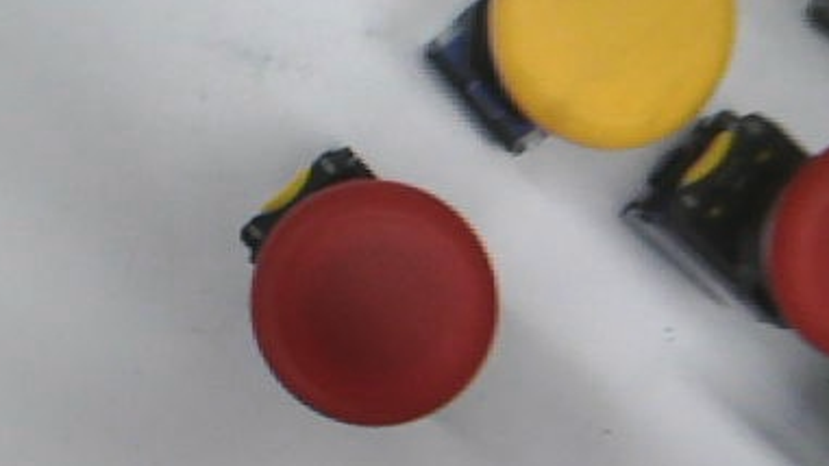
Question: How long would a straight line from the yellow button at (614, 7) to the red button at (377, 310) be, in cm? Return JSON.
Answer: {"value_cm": 5.8}

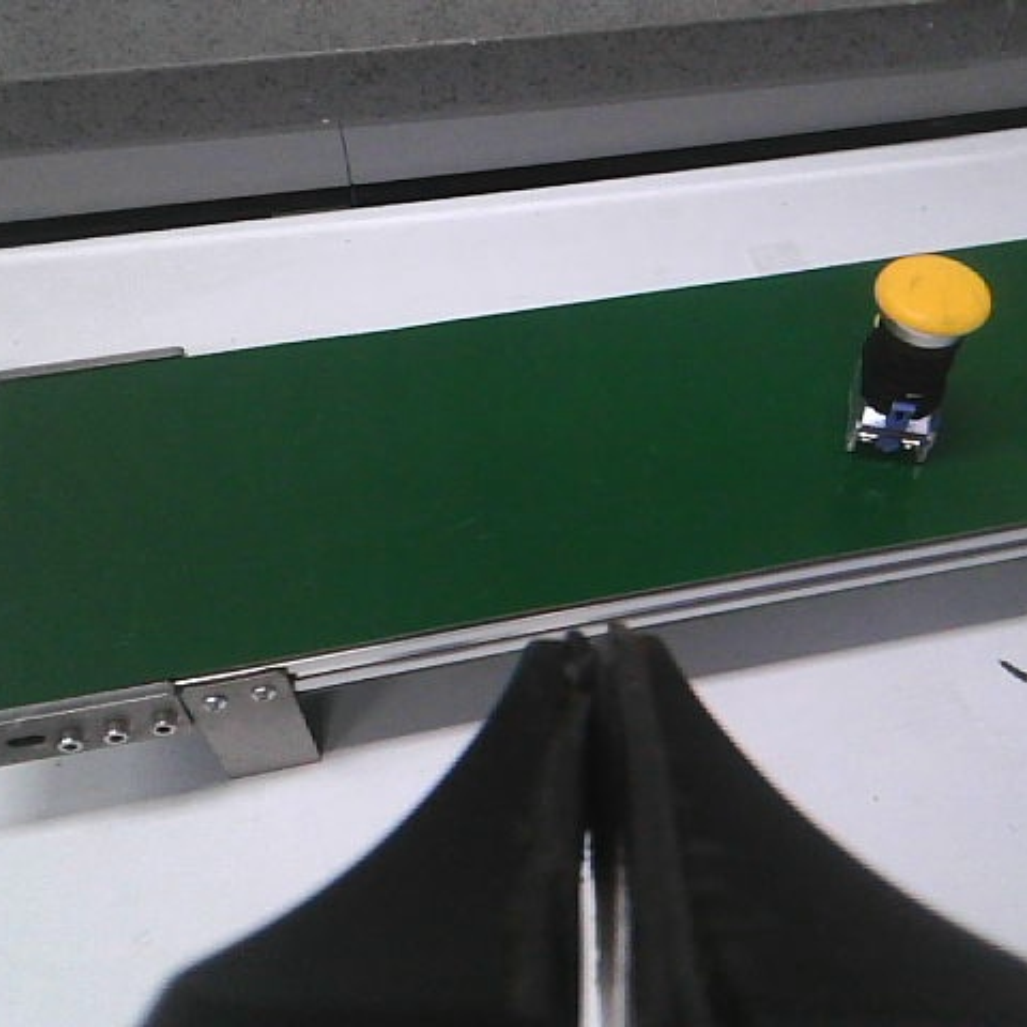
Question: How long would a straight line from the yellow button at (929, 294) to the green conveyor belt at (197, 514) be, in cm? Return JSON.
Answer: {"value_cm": 26.5}

